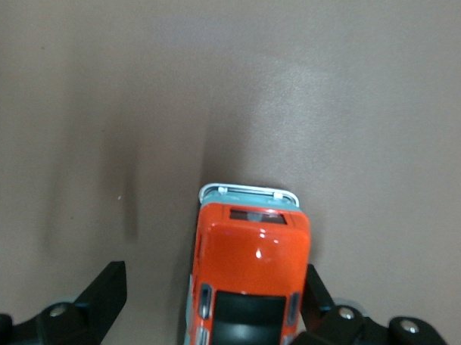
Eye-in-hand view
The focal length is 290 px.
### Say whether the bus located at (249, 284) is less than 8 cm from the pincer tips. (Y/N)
Y

